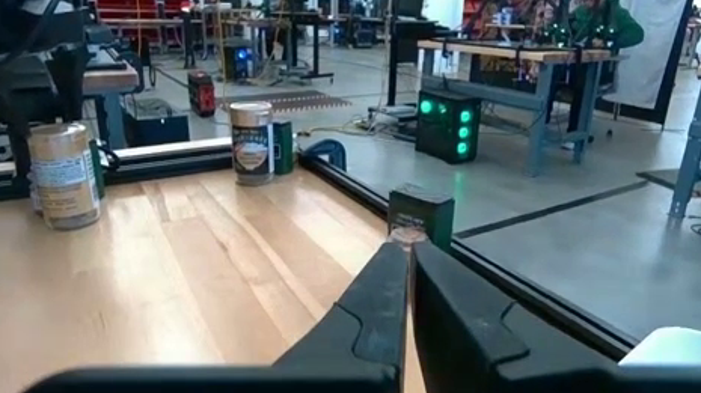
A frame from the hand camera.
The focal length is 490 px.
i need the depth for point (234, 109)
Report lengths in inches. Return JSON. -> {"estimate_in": 26.7}
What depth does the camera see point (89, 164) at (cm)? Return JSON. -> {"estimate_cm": 55.9}
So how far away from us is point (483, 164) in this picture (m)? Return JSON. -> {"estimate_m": 3.723}
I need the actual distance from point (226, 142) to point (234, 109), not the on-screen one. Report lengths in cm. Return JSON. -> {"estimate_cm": 16.8}
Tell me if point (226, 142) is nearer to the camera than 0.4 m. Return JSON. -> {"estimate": false}
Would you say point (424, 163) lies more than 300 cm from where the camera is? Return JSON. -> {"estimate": true}
